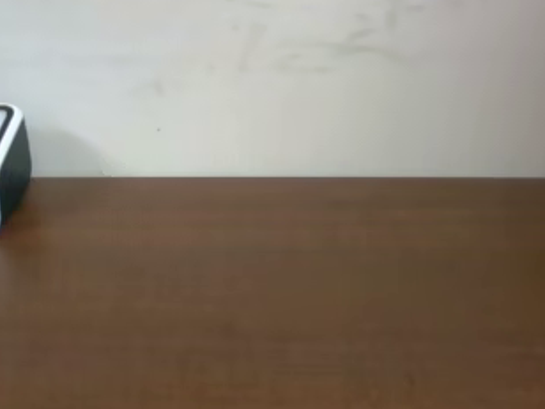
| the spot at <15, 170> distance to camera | 53.4 cm |
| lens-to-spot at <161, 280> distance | 44.3 cm |
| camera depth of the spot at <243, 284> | 44.3 cm |
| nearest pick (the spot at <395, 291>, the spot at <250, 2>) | the spot at <395, 291> |
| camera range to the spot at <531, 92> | 62.2 cm |
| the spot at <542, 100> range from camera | 62.5 cm |
